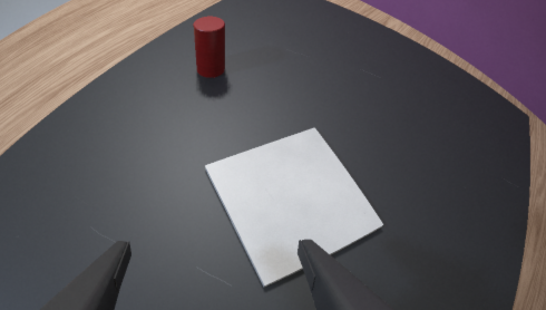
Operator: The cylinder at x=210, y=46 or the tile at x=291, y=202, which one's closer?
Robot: Looks like the tile.
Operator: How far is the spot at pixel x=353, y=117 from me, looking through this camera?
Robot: The camera is 29.5 centimeters from the spot at pixel x=353, y=117.
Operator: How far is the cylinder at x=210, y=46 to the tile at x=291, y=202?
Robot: approx 15.3 centimeters
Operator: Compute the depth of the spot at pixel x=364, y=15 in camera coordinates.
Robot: Approximately 43.4 centimeters.
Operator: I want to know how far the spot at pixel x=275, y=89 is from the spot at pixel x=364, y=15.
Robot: I'd say 23.4 centimeters.
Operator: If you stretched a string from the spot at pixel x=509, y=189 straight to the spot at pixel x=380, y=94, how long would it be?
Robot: Looks like 16.7 centimeters.
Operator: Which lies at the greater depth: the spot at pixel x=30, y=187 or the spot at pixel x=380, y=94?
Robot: The spot at pixel x=380, y=94, it's more distant.
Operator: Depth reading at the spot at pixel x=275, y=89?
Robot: Somewhere near 30.4 centimeters.
